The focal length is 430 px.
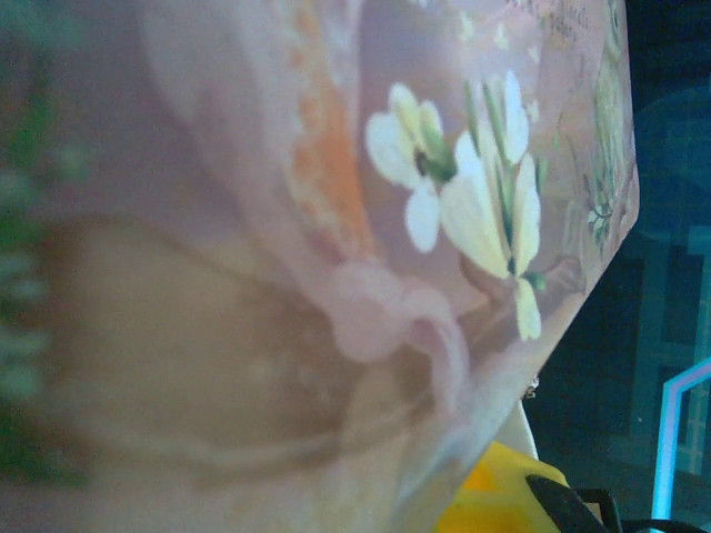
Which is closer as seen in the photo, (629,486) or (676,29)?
(676,29)

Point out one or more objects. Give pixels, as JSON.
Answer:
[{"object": "pink tin", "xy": [333, 222]}]

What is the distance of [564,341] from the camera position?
57.8cm

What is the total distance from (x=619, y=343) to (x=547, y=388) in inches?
4.35

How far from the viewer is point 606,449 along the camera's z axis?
56.0 cm

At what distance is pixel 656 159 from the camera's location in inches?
20.23

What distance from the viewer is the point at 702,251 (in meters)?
0.497

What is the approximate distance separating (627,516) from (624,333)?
239mm

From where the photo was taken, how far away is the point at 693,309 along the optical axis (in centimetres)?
50.5

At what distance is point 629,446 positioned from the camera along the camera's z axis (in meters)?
0.546

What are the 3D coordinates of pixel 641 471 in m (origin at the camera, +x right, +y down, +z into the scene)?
(0.362, 0.260, 0.542)

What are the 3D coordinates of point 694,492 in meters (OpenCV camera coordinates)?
(0.407, 0.272, 0.515)

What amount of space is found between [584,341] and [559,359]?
0.041 m

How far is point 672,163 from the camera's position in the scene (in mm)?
505

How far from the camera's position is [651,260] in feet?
1.713

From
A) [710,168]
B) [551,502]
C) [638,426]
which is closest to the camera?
[551,502]

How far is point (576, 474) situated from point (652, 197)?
37.7cm

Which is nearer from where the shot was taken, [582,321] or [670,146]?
[670,146]
